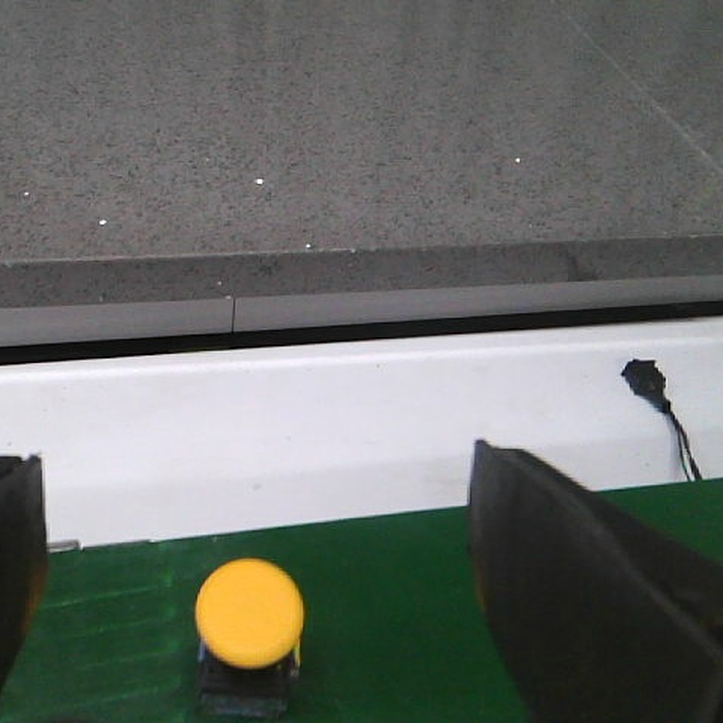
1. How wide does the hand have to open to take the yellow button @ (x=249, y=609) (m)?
0.038m
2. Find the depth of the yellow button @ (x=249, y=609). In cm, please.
26.6cm
